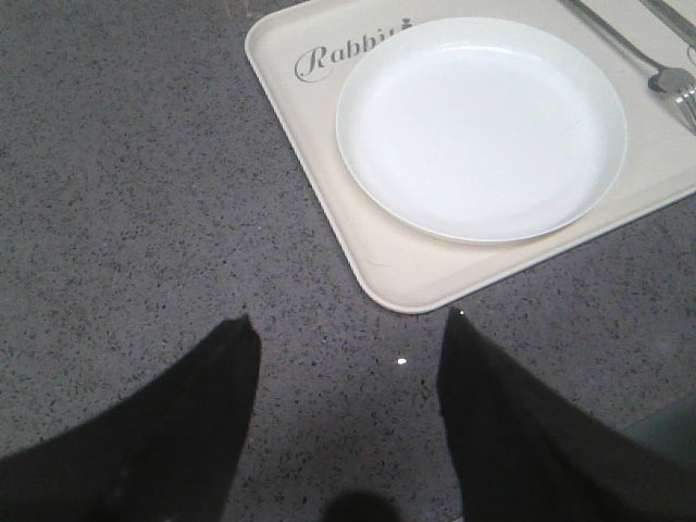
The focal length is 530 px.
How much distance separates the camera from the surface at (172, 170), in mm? About 363 mm
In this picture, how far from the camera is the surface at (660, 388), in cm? About 27.8 cm
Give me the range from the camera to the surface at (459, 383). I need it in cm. About 10.9 cm
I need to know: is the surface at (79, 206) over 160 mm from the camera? Yes
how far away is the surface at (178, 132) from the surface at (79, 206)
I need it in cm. About 8.2 cm
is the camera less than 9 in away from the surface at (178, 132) No
